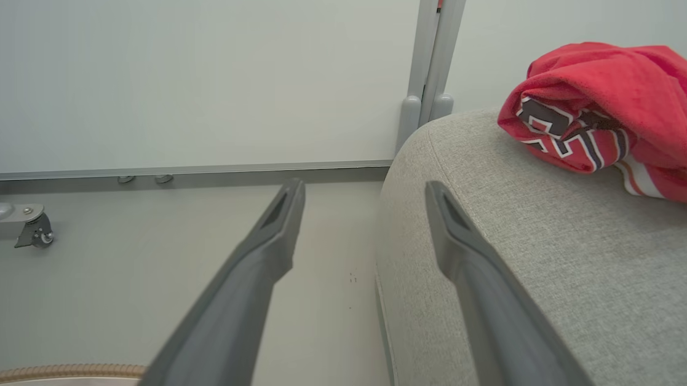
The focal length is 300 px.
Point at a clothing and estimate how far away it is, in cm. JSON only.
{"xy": [612, 105], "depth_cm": 17.9}
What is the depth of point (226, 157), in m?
0.684
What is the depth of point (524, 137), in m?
0.247
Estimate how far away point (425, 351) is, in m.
0.236
